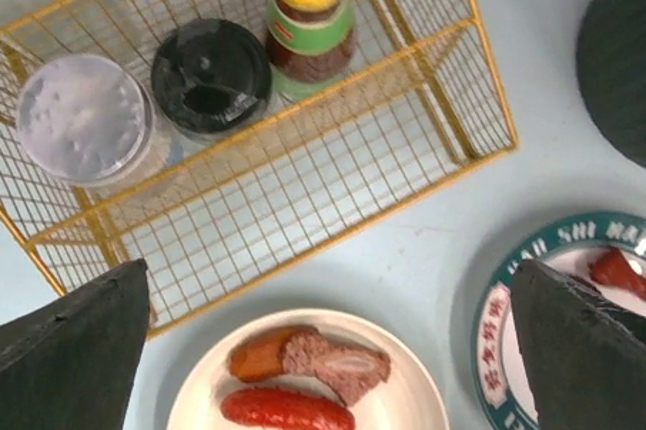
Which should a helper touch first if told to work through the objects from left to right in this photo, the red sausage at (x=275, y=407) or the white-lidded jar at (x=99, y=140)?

the white-lidded jar

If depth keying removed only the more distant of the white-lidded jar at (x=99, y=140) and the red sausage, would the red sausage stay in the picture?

no

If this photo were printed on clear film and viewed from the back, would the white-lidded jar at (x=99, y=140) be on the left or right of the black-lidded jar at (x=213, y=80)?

right

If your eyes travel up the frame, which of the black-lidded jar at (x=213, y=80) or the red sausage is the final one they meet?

the black-lidded jar

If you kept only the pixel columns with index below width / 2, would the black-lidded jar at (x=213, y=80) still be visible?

yes

